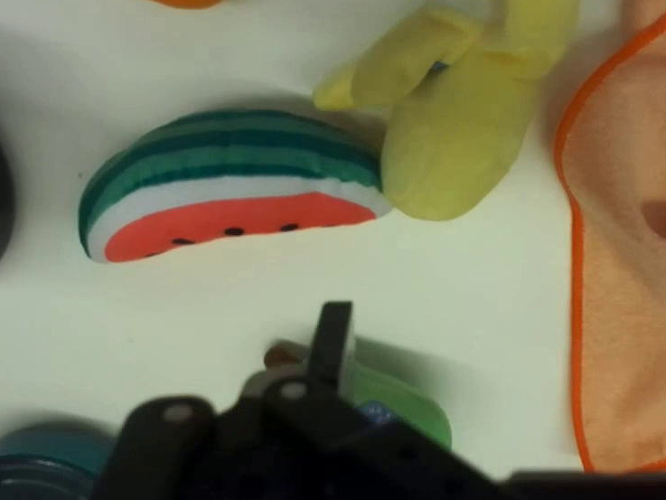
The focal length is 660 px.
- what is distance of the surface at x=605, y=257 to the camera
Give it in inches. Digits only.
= 11.6
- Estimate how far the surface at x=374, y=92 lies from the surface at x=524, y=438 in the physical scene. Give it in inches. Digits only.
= 8.0
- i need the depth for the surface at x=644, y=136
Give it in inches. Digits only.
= 10.1
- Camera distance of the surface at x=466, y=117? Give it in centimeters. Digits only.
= 23.6
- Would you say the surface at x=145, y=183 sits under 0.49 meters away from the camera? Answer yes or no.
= Yes
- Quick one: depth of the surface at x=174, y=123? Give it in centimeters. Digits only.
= 27.2
